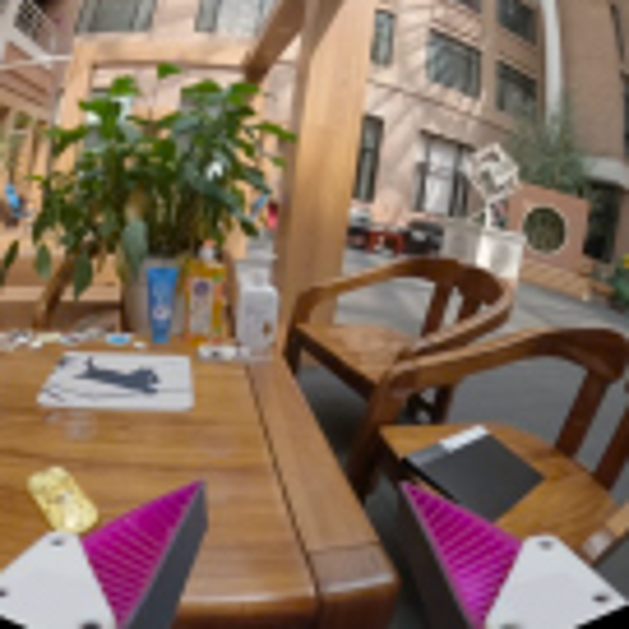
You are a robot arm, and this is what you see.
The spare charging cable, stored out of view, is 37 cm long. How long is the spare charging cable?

37 cm

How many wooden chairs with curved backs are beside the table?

There are two wooden chairs with curved backs.

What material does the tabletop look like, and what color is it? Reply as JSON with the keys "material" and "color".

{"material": "wood", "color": "brown"}

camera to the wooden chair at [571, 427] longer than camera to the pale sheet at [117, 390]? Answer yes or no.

Yes.

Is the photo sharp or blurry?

The photo is rather blurry, with little fine detail.

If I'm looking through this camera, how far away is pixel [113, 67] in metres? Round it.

4.0

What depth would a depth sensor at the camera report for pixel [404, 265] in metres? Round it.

1.8

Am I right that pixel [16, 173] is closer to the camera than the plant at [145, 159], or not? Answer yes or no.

No.

